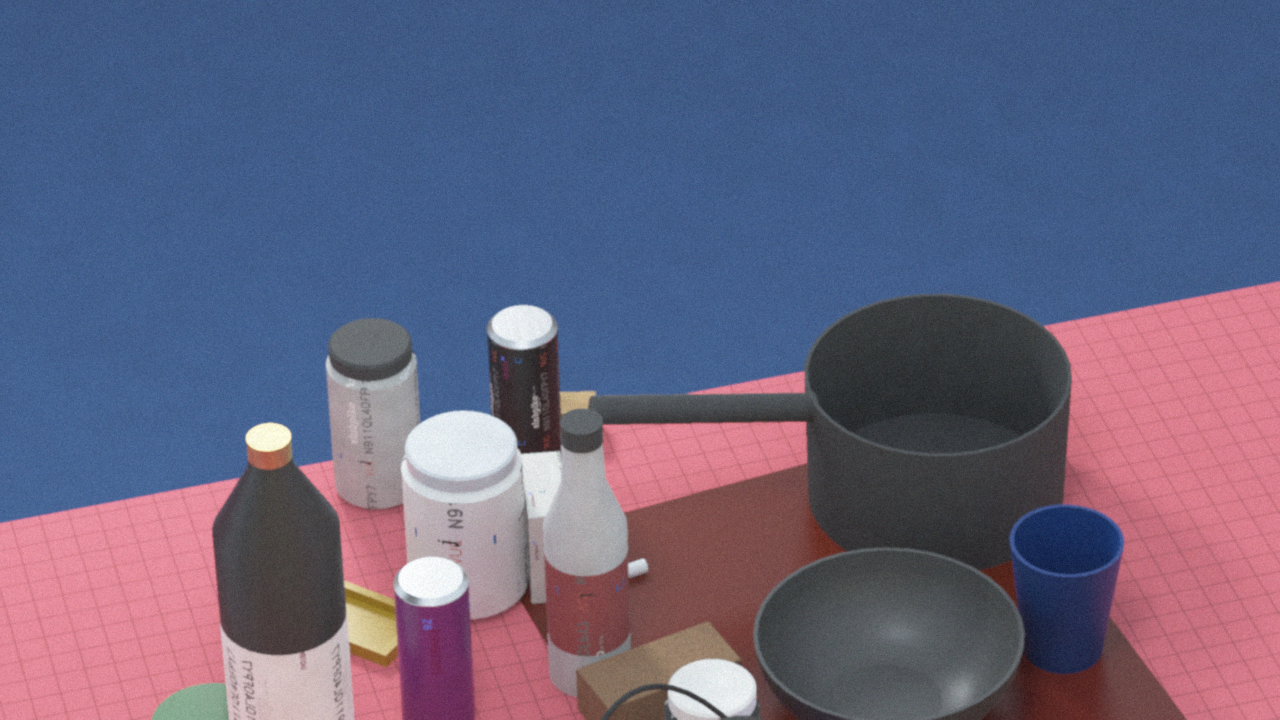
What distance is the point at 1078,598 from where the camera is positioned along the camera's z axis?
3.61 meters

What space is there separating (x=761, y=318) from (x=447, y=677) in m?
1.82

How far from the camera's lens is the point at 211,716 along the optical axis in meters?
3.64

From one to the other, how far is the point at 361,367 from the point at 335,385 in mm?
32

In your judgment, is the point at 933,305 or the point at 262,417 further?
the point at 262,417

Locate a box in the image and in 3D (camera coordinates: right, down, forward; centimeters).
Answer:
(646, 670), at (0.5, 22.3, 361.4)

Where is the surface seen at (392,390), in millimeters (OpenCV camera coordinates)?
(-185, 23, 3761)

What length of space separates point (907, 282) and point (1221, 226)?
0.36 m

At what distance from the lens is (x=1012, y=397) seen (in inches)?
152.19

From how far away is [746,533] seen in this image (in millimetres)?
3797

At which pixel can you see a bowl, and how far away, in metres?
[888, 638], 3.680 metres

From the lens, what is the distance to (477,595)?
3702mm

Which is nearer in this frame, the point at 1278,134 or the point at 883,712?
the point at 883,712

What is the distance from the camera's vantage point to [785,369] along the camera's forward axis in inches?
208.10

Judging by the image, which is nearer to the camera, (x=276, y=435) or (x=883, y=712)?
(x=276, y=435)

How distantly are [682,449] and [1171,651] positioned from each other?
0.43 m

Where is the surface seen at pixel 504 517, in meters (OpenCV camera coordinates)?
(-0.099, 0.115, 3.673)

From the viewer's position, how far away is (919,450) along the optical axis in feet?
12.69

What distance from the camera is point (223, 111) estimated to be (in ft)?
18.67
